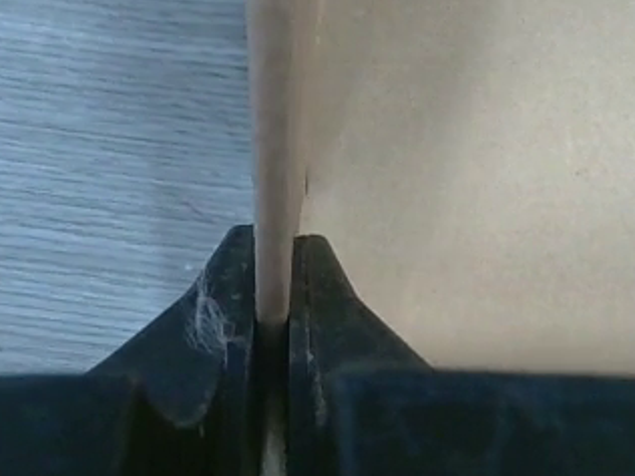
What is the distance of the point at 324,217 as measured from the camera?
17.3 centimetres

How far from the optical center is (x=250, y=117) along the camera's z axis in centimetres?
15.8

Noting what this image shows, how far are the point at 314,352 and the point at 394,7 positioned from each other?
7.6cm

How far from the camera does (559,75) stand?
149mm

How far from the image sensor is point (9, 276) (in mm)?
187

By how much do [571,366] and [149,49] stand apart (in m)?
0.13

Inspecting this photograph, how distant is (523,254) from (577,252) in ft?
0.04

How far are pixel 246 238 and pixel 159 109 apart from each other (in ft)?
0.11

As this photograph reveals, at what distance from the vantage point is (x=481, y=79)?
0.15 meters

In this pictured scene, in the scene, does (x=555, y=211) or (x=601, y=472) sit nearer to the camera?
(x=601, y=472)

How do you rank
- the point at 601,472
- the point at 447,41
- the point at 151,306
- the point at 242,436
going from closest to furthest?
the point at 601,472 → the point at 242,436 → the point at 447,41 → the point at 151,306

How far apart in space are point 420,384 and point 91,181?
14.5 centimetres

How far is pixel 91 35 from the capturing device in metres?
0.15

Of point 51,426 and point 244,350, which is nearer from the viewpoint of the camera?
point 51,426

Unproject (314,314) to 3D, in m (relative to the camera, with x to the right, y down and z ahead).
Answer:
(0.000, 0.010, 0.103)

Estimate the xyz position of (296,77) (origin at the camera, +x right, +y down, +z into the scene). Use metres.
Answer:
(-0.004, -0.031, 0.151)

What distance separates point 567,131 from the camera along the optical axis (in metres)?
0.16

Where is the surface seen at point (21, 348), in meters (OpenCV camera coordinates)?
(-0.076, 0.028, 0.202)

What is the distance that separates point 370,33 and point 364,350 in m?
0.07

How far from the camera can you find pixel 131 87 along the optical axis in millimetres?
155

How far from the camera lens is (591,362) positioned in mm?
198

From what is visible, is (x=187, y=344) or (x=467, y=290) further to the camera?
(x=467, y=290)

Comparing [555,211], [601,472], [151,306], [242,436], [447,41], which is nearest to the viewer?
[601,472]
